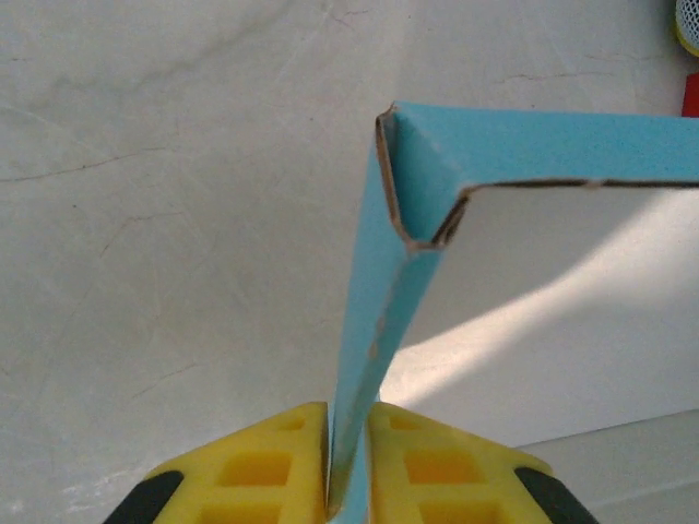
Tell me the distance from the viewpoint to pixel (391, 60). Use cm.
13.1
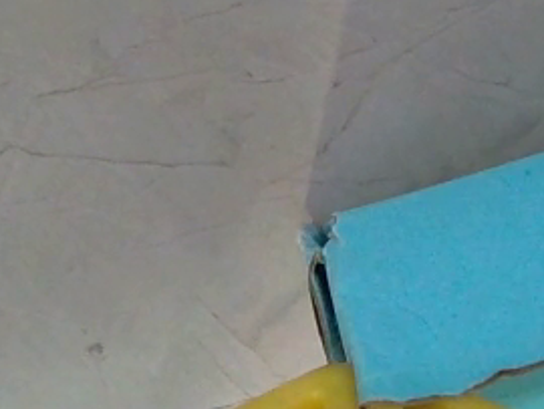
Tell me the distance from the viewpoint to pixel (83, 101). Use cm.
22.4
